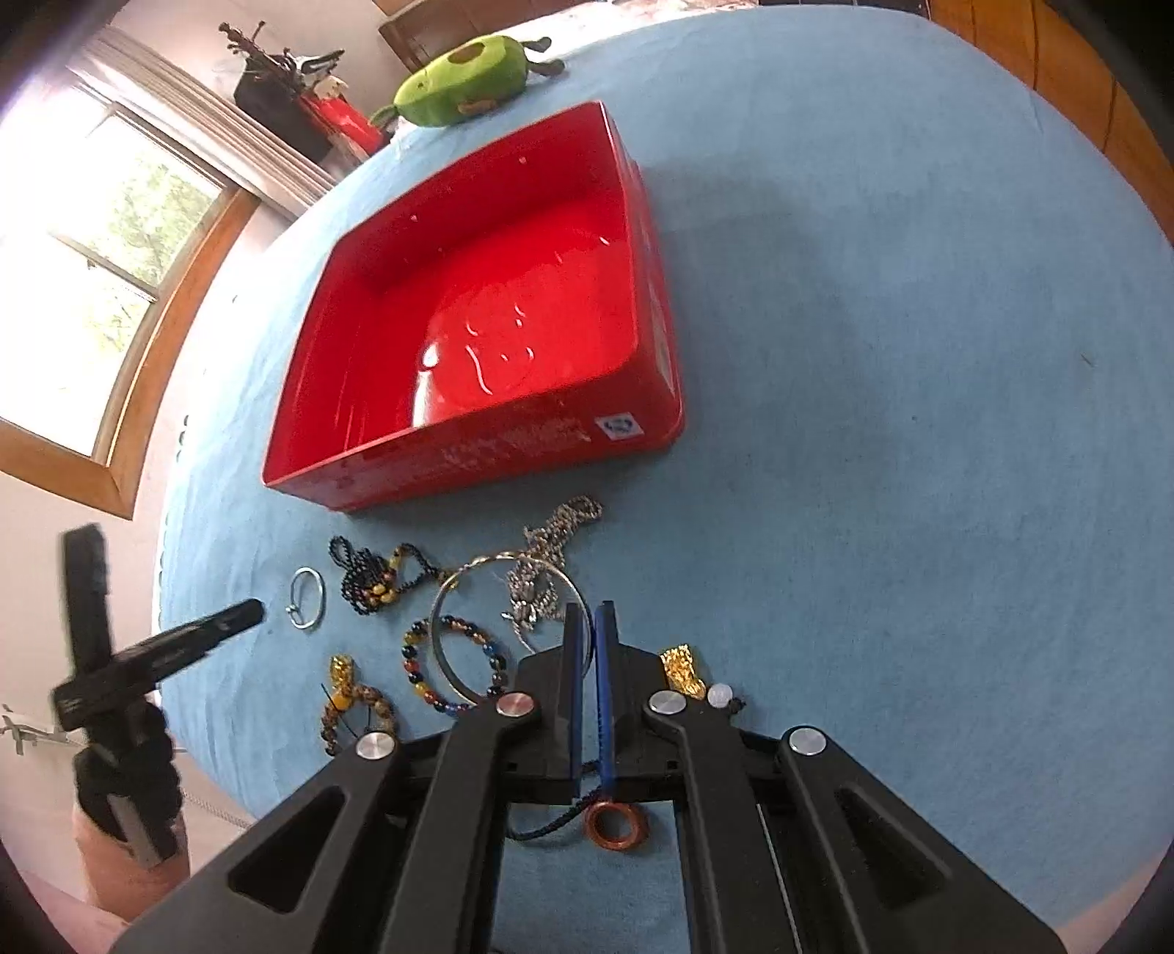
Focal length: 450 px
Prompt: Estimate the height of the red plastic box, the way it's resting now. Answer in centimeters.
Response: 6.8

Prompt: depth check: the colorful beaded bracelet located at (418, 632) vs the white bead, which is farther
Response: colorful beaded bracelet

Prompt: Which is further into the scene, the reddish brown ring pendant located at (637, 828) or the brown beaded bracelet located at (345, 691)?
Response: brown beaded bracelet

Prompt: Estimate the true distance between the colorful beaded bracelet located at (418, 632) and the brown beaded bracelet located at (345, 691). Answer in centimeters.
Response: 7.6

